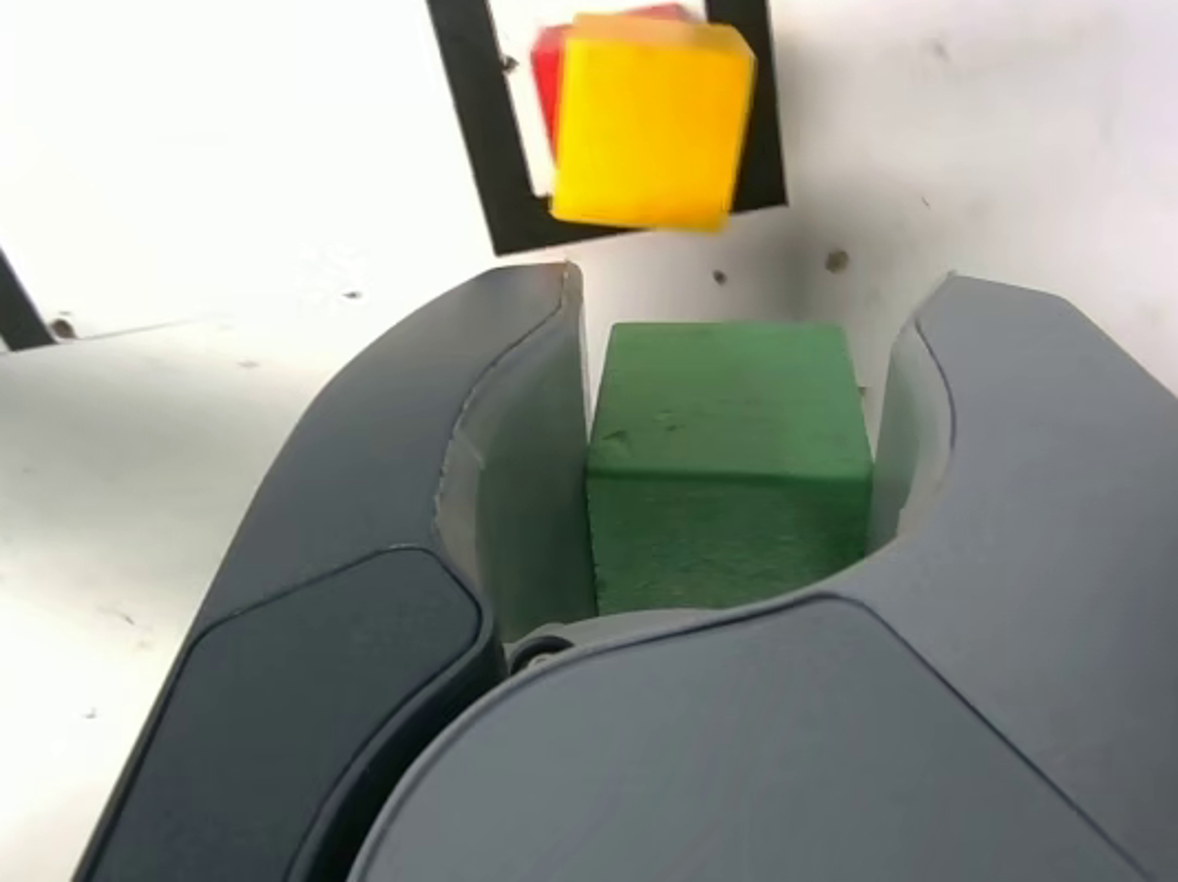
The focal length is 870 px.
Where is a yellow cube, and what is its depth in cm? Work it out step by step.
Location: (657, 91)
Edge pixels: (559, 114), (744, 132)
Size in pixels = √((744 − 559)² + (132 − 114)²) = 186 px
Physical size ≈ 4.0 cm
Depth = focal length × physical size ÷ size in pixels = 870 × 4.0 ÷ 186 = 18.7 cm
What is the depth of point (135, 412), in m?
0.330
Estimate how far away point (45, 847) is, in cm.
48.0
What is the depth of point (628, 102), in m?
0.186
